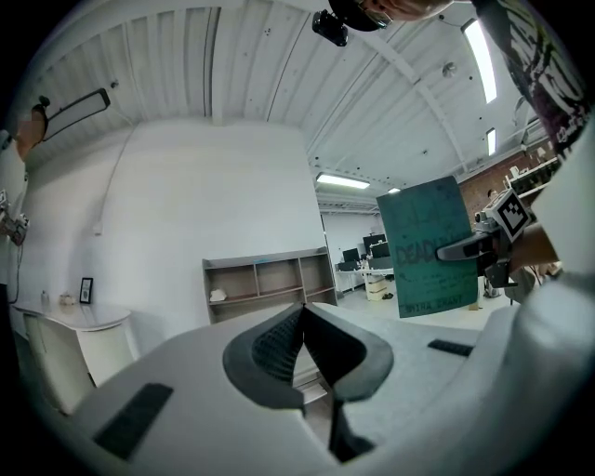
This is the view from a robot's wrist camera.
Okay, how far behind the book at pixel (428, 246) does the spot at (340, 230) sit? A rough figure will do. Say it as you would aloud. four hundred twenty-five centimetres
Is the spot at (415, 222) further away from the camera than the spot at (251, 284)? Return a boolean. false
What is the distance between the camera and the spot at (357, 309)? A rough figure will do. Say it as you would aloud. two hundred sixty-nine centimetres
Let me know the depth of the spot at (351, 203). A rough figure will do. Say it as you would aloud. four hundred twenty-nine centimetres
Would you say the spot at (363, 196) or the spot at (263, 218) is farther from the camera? the spot at (363, 196)
